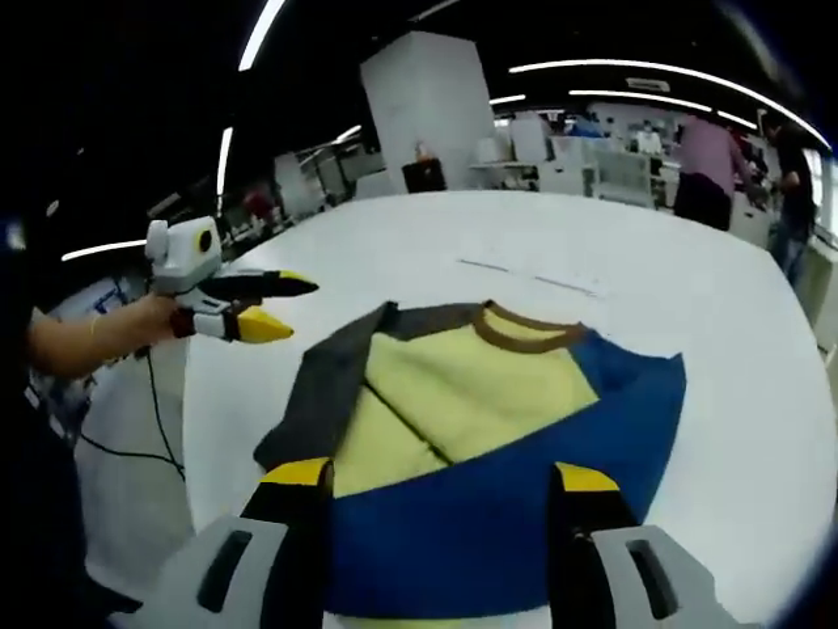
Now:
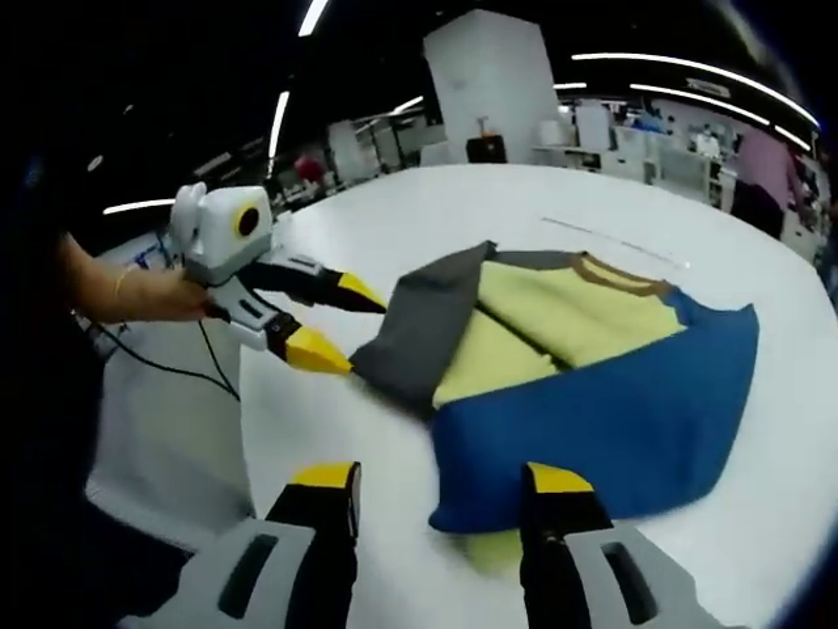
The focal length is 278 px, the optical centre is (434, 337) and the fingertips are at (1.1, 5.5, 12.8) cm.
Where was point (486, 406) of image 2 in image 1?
[362, 509]
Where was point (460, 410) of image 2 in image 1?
[342, 510]
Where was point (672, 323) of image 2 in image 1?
[579, 389]
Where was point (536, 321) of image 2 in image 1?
[421, 404]
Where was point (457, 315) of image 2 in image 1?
[346, 398]
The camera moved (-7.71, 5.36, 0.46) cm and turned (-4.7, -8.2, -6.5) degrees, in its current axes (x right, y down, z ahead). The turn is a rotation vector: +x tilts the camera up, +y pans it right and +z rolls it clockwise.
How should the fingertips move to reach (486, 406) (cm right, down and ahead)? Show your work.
Match in image 1: (362, 509)
Lens distortion: too large to triangulate
Depth by eye ~ 16.6 cm
Right of the camera ~ 3.2 cm
Down from the camera ~ 4.3 cm
From the fingertips = (right, down, depth) - fingertips = (3.2, 4.3, 16.6) - (1.1, 5.5, 12.8) = (2.1, -1.2, 3.8) cm
Between the fingers? no
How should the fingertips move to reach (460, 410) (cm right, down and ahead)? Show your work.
Match in image 1: (342, 510)
Lens distortion: too large to triangulate
Depth by eye ~ 17.1 cm
Right of the camera = (x - centre x) * depth / focal length = (460 - 434) * 17.1 / 278 = 1.6 cm
Down from the camera = (y - centre y) * depth / focal length = (410 - 337) * 17.1 / 278 = 4.5 cm
From the fingertips = (right, down, depth) - fingertips = (1.6, 4.5, 17.1) - (1.1, 5.5, 12.8) = (0.5, -1.0, 4.3) cm
Between the fingers? no
